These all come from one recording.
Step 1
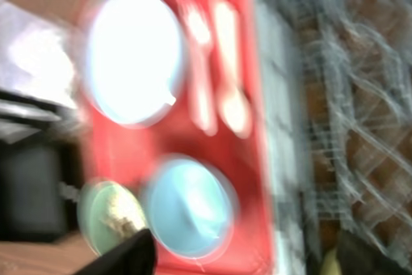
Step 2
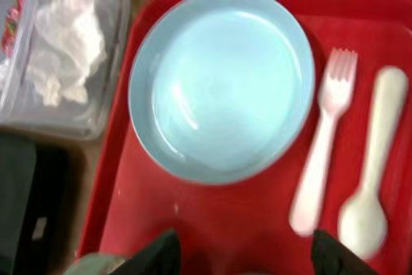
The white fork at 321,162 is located 144 millimeters from the end effector's fingertips.
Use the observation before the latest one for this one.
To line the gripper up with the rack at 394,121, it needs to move 141 millimeters to the right.
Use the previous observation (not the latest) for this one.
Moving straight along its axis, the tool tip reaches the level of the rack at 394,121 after 164 millimeters.
